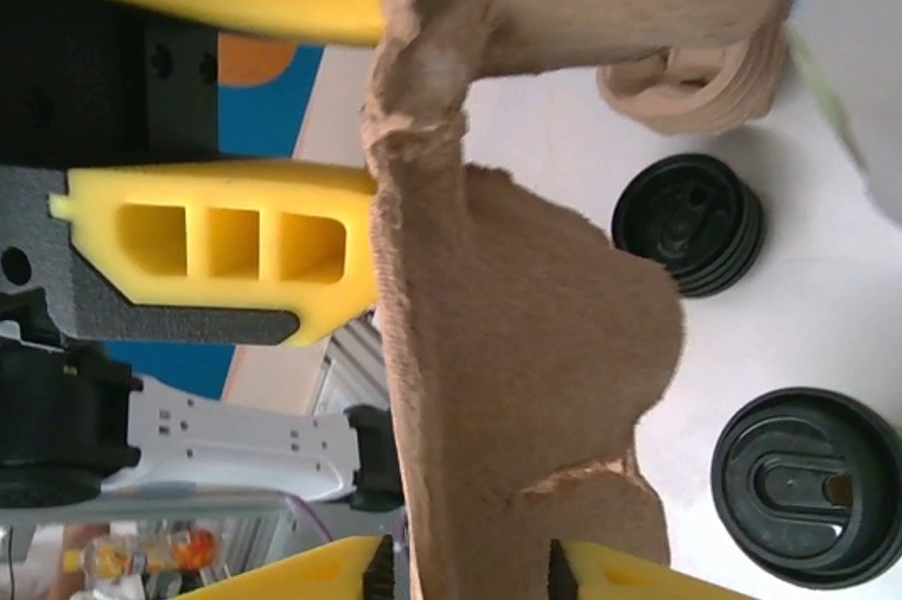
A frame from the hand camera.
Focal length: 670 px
(1) For the black lid at [815, 489], what's the left/right correction for the gripper, in centimeters? A rough figure will do. Count left as positive.
Solution: -15
